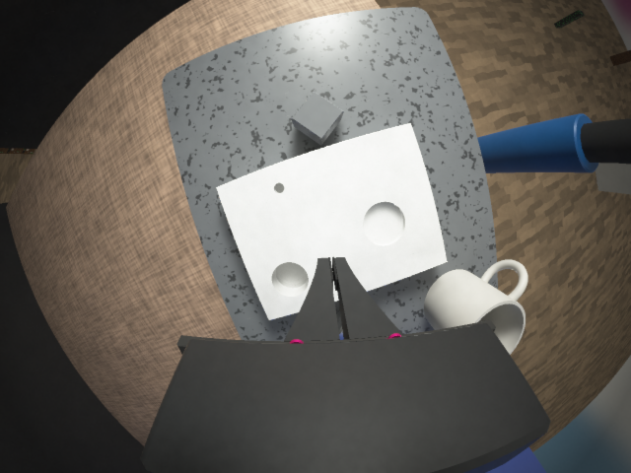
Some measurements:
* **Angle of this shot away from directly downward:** 11°
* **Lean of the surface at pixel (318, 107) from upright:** 90°
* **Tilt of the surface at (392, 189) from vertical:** 90°
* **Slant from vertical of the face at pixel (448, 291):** 0°
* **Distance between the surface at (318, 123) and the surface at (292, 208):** 3 inches
